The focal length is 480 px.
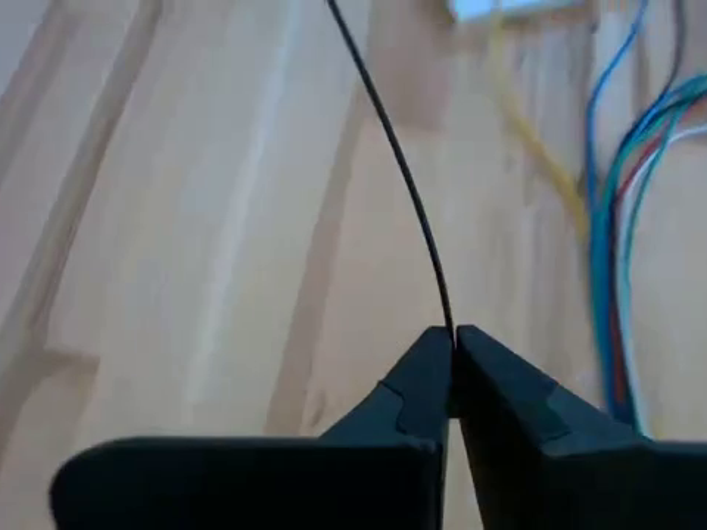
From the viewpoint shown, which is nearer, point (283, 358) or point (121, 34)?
point (283, 358)

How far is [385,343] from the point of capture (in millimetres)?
201

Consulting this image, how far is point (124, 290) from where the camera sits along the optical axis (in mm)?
208

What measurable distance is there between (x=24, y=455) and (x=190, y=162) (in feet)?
0.437

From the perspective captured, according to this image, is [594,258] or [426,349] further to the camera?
[594,258]

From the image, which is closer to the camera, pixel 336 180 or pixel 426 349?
pixel 426 349

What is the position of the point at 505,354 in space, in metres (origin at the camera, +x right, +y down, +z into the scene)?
(0.028, 0.016, 0.085)

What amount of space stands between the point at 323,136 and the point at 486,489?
0.190 metres

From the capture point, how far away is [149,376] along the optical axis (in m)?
0.197

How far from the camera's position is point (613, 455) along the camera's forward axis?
3.7cm

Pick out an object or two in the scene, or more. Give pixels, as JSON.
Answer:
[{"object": "thin black strand", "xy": [449, 326]}]

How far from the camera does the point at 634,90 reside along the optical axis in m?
0.244

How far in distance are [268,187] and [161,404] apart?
102 mm

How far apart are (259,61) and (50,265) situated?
13.4 cm

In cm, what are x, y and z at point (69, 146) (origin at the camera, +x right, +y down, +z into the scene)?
(-12.7, -5.4, 22.8)

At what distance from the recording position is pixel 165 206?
219 mm

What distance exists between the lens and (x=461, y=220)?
0.719ft

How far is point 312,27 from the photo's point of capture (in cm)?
25.2
